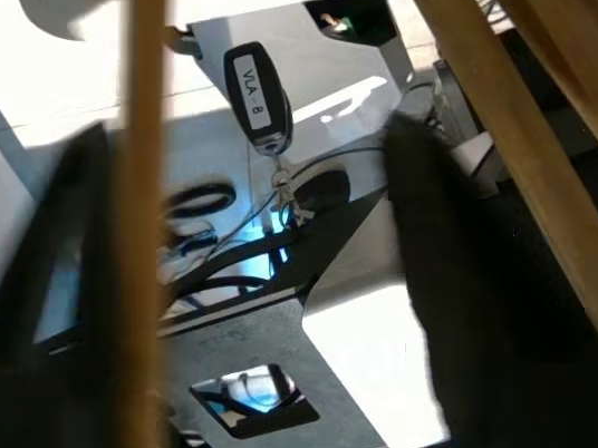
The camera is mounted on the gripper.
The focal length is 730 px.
**Question:** Which one is farther, camera-wise: pixel (388, 50) or pixel (13, 205)?
**Answer:** Pixel (13, 205)

**Question:** Using depth, how far is pixel (292, 390) from pixel (210, 128)?
**Answer:** Roughly 820 millimetres

**Question:** Judging from the image, how far is pixel (13, 205) from pixel (388, 50)?
**Answer:** Roughly 650 millimetres

